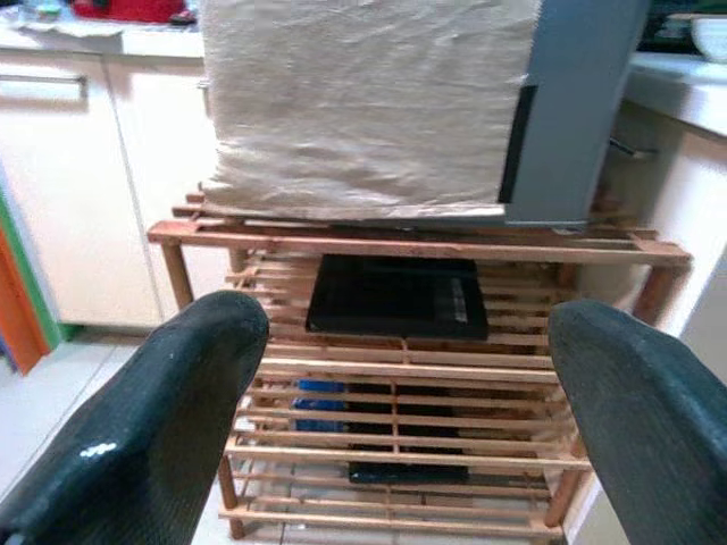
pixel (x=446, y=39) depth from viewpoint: 15.6 inches
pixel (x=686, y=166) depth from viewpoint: 19.5 inches
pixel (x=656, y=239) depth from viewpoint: 21.6 inches
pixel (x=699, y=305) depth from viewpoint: 19.7 inches
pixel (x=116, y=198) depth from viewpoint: 39.7 inches
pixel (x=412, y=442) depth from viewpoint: 30.1 inches
